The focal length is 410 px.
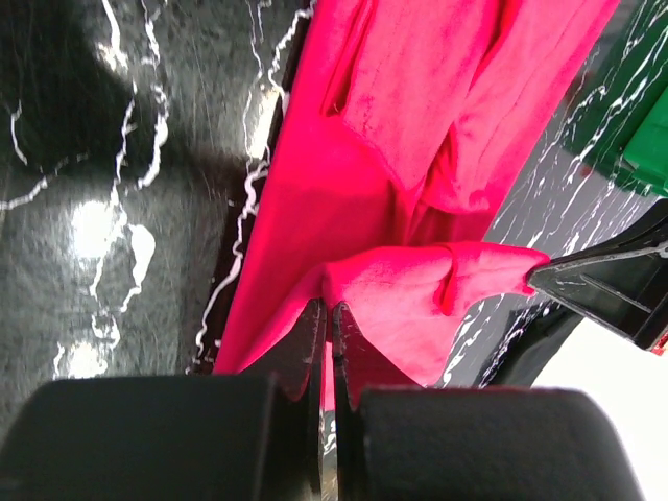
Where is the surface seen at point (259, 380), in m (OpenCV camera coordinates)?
(-0.007, 0.011, 0.035)

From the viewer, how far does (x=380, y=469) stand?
3.2 cm

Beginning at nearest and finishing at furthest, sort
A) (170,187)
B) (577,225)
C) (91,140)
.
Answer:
(91,140)
(170,187)
(577,225)

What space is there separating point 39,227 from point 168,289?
0.055 m

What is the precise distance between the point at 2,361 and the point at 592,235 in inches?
23.40

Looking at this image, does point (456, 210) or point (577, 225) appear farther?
point (577, 225)

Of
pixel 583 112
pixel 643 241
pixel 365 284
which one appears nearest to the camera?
pixel 365 284

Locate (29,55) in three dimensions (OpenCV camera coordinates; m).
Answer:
(-0.081, -0.053, 0.107)

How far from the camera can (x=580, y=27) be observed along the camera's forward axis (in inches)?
9.29

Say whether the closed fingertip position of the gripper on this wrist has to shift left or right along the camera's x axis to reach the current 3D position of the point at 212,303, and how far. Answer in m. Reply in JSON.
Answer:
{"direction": "left", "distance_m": 0.057}

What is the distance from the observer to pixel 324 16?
0.476 feet

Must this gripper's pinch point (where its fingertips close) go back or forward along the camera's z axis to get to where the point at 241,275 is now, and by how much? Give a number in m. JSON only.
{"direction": "forward", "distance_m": 0.043}

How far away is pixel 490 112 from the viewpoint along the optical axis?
0.762 feet

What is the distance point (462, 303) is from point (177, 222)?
0.548 ft

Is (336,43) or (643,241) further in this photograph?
(643,241)

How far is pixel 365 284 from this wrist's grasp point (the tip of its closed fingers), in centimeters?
3.1

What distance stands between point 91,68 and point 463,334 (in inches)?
15.82

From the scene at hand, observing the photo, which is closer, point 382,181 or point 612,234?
point 382,181

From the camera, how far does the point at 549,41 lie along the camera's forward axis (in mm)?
222

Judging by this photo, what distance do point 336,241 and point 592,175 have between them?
330mm

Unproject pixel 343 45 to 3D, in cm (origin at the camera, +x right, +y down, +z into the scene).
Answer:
(0.3, -8.0, 15.4)

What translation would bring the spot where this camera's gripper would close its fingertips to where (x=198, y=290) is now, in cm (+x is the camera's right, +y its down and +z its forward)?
(-6.0, -0.3, 3.5)

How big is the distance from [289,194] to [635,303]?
0.798 feet

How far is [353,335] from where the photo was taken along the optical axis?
0.340 ft

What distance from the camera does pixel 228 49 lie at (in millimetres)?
136

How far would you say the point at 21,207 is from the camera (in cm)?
12.4

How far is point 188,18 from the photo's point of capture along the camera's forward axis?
0.124 metres
